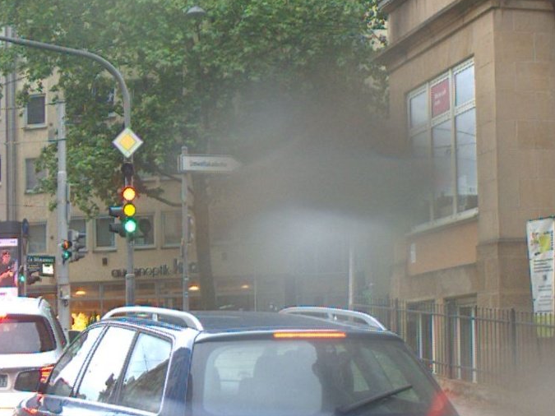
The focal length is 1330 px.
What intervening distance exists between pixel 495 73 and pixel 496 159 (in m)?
1.13

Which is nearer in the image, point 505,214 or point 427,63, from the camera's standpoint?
point 505,214

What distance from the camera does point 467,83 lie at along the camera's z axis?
879 inches

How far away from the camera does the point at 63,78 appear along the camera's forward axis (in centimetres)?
5471

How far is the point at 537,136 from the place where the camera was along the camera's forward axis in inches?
726

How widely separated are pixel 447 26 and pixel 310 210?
126 feet

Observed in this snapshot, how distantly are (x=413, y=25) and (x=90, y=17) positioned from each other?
84.9 feet

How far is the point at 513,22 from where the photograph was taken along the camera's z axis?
728 inches

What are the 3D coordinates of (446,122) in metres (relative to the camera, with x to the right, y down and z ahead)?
(2.53, -1.23, 20.29)

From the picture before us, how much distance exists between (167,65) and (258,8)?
11.2 ft

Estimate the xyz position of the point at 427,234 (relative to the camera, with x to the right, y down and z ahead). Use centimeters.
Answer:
(231, 41, 2071)

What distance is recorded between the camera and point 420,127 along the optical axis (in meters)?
21.1

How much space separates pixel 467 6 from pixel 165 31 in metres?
27.8

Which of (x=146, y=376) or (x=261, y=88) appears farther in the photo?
(x=261, y=88)

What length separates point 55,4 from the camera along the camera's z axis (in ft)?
158

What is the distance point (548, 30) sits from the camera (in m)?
18.6

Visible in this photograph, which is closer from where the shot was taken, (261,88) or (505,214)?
(505,214)

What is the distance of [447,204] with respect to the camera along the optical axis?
22.0 metres

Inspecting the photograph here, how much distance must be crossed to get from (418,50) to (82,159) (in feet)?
77.3

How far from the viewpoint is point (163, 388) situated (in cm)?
667

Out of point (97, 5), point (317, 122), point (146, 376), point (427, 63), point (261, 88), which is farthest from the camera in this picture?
point (261, 88)

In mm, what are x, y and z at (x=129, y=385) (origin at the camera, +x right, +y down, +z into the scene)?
(-689, 786, 6133)

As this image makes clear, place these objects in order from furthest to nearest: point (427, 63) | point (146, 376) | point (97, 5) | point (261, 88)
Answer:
point (261, 88) → point (97, 5) → point (427, 63) → point (146, 376)
